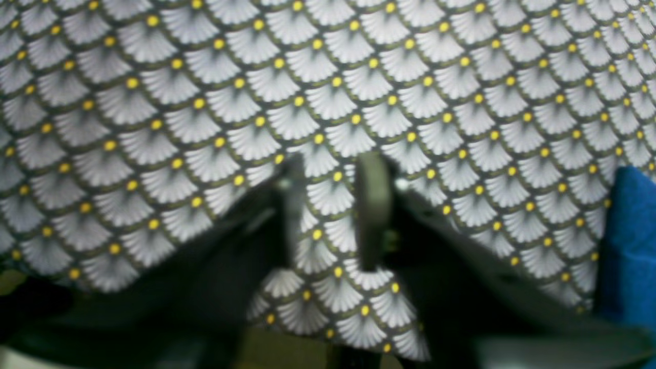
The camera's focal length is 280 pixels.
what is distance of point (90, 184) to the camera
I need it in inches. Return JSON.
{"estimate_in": 6.5}
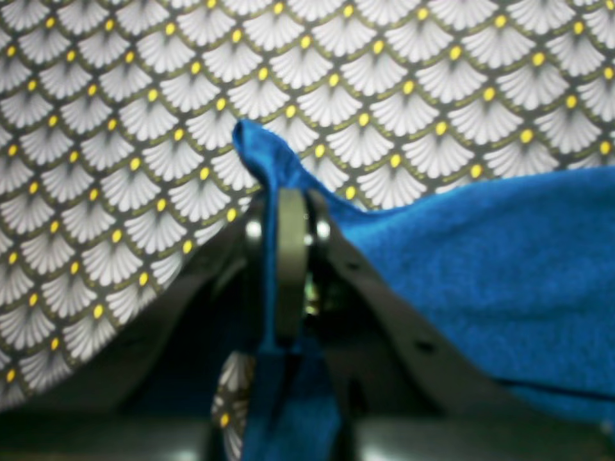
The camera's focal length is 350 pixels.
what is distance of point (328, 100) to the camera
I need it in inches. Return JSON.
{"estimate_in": 7.4}
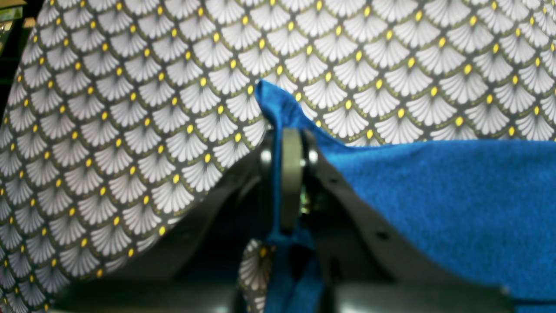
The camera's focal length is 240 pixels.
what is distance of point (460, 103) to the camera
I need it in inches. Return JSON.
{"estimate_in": 6.8}
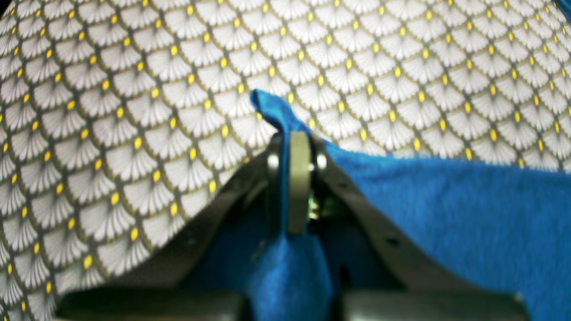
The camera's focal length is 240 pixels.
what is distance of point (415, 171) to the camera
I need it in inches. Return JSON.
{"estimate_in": 6.5}
